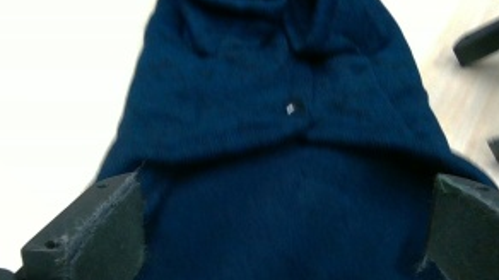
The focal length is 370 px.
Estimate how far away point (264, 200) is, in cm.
19.7
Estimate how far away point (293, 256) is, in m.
0.180
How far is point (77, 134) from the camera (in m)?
0.230
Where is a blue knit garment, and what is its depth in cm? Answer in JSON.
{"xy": [281, 140], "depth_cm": 21.4}
